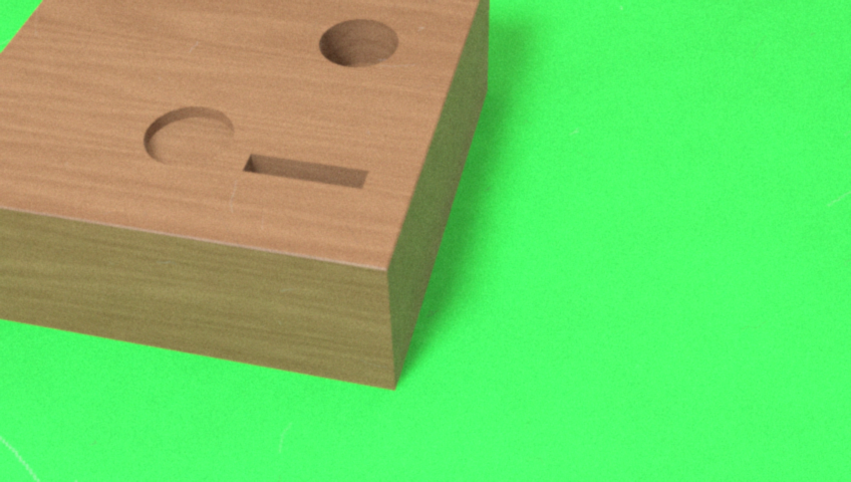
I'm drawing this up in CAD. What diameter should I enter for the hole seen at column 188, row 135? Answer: 2.8 cm
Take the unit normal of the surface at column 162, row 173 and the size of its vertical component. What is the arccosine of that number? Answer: 0°
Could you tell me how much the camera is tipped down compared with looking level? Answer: 47°
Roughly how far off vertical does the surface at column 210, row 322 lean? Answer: 0°
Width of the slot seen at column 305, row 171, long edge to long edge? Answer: 0.8 cm
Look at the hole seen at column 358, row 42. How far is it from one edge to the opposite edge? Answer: 2.7 cm
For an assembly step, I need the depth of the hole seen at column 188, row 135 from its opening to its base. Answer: 0.5 cm
